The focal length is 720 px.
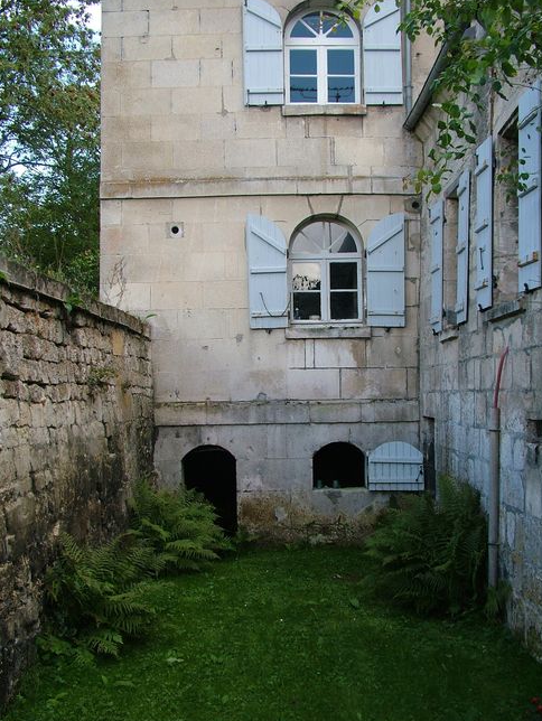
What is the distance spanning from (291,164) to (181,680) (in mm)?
6220

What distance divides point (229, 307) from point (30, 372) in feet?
13.8

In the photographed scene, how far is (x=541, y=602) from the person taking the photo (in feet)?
15.9

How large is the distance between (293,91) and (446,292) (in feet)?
11.2

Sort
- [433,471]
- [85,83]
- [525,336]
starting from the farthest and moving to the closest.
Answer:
[85,83] > [433,471] > [525,336]

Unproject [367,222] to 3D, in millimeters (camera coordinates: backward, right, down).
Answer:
(-8901, 1200, -1714)

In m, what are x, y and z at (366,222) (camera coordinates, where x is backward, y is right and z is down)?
(-8.90, 1.19, -1.71)

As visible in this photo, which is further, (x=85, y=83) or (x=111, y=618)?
(x=85, y=83)

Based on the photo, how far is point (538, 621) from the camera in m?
4.92

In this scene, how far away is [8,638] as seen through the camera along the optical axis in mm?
4292

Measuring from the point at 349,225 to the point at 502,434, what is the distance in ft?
13.6

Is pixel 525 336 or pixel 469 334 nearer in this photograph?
pixel 525 336

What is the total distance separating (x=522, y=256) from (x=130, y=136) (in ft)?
18.5

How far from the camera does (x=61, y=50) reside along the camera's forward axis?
46.3 feet

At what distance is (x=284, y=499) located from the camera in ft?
28.9

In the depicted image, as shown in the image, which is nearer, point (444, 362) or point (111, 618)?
point (111, 618)

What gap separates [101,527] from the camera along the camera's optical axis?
6413 mm

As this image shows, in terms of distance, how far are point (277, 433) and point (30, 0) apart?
32.3 feet

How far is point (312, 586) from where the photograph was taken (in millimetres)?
7025

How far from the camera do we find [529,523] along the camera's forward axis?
5073 millimetres

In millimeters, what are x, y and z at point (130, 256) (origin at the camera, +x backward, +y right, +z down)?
(-8920, -1748, -1288)

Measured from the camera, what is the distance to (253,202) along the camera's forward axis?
8910 millimetres

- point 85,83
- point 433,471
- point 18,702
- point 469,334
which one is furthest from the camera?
point 85,83
